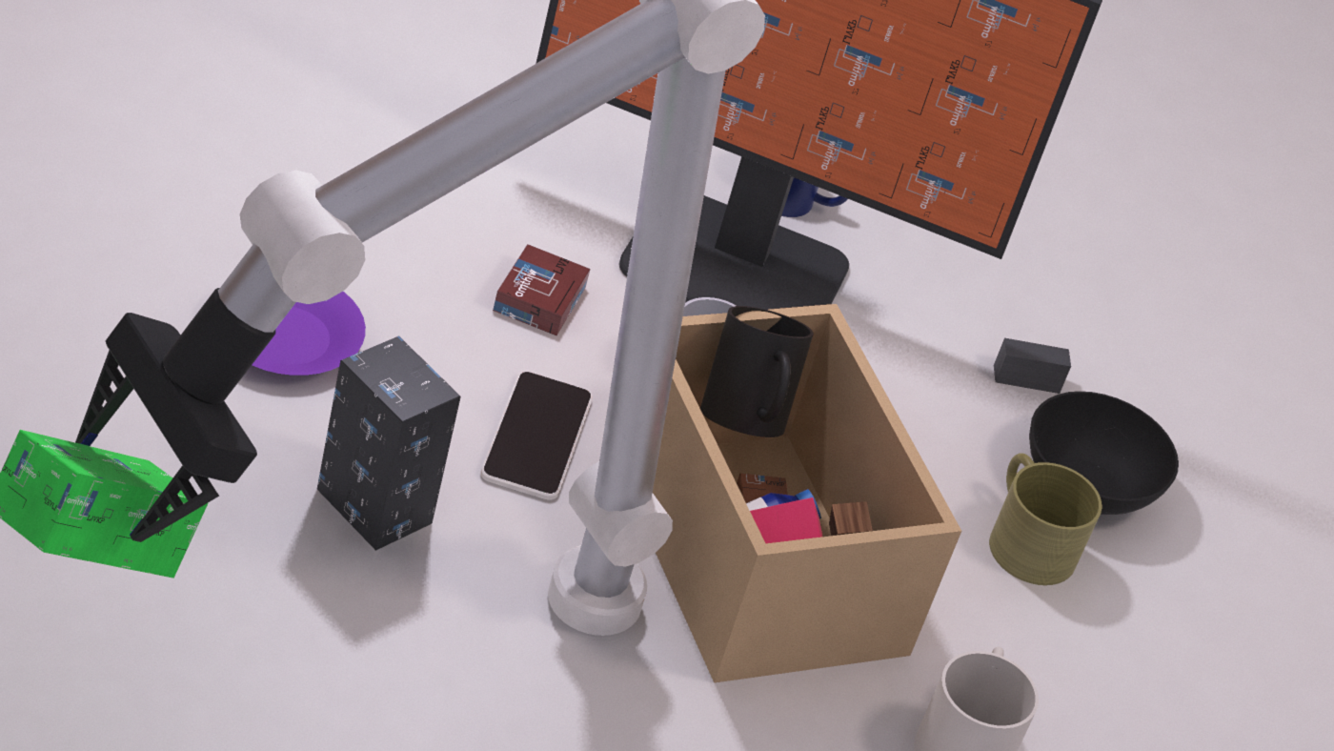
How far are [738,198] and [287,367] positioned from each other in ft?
1.715

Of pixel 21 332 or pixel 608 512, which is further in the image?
pixel 21 332

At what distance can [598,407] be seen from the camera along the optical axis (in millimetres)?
2728

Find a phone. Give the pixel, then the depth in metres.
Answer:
(536, 436), 2.668 metres

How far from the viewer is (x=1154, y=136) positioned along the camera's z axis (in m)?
3.275

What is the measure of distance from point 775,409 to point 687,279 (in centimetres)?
32.7

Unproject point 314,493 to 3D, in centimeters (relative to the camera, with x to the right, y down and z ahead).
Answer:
(-32.6, 10.9, 256.1)

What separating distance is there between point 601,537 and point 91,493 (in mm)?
549

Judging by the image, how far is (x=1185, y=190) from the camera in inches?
126.34

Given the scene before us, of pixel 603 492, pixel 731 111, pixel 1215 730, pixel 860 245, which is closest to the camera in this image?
pixel 603 492

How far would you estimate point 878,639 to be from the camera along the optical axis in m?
2.535

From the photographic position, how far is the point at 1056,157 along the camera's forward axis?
3.201 metres

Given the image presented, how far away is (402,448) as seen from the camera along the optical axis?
2.442 m

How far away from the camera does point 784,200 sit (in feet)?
9.441

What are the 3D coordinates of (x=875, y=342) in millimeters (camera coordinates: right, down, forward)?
(217, -34, 2890)

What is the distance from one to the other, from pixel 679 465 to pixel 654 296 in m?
0.331

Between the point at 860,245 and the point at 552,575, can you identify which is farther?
the point at 860,245

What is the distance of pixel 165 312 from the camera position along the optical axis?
2.695m
